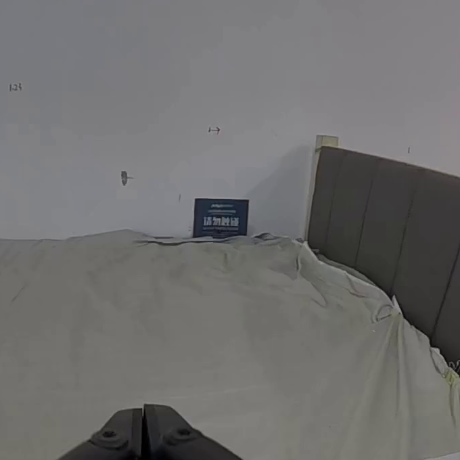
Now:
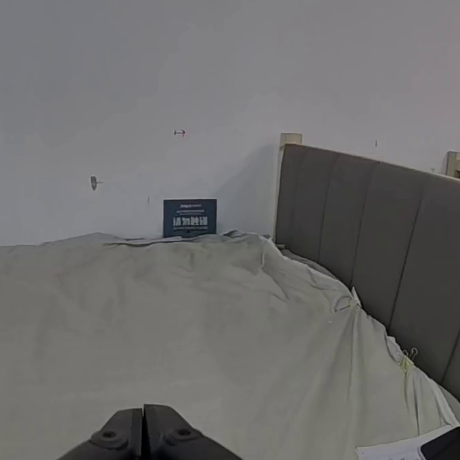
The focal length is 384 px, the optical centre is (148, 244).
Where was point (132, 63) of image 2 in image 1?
[169, 56]
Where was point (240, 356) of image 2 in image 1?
[286, 364]
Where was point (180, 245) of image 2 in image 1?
[211, 246]
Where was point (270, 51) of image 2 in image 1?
[308, 51]
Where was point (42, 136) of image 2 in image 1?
[72, 127]
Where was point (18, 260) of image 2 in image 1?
[45, 255]
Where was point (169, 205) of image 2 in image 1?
[200, 204]
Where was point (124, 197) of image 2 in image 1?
[153, 194]
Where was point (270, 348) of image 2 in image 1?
[315, 356]
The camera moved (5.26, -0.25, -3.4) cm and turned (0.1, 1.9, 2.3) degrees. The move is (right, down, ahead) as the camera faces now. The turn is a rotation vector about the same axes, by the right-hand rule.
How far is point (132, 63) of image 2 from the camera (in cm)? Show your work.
Match in image 1: (169, 56)
Lens distortion: too large to triangulate
Depth by eye ≈ 110.1 cm
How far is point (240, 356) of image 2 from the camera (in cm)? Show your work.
Match in image 1: (286, 364)
Lens distortion: too large to triangulate
Depth by eye ≈ 58.0 cm
